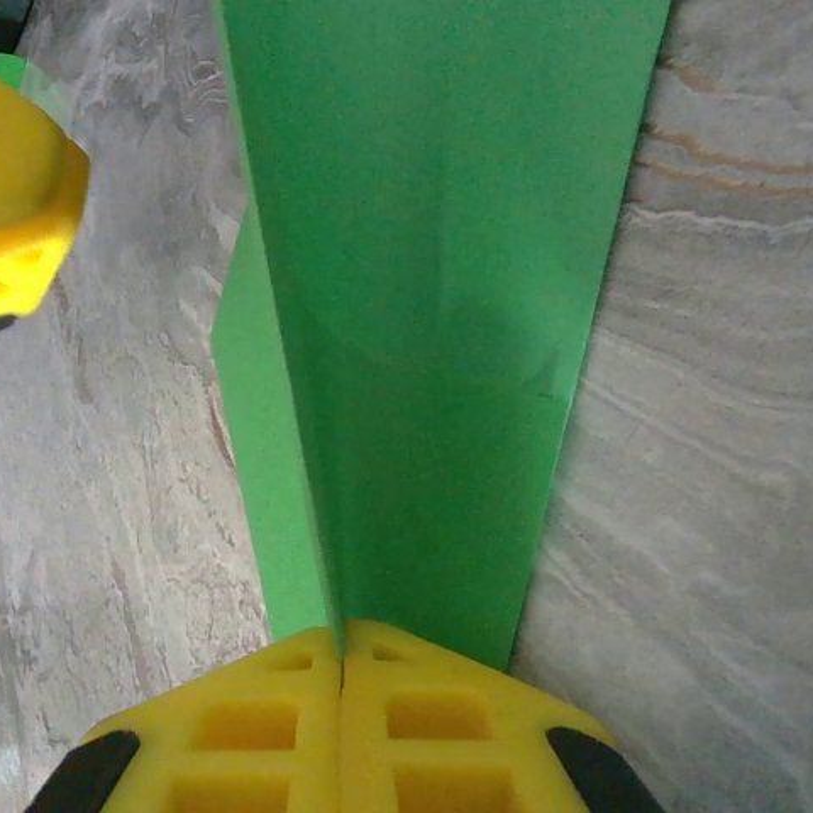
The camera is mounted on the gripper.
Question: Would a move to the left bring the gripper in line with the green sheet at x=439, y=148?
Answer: no

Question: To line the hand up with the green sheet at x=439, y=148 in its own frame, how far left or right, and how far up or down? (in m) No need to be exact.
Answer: right by 0.02, then up by 0.06

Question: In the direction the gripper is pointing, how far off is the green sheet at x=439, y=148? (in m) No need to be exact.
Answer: 0.05

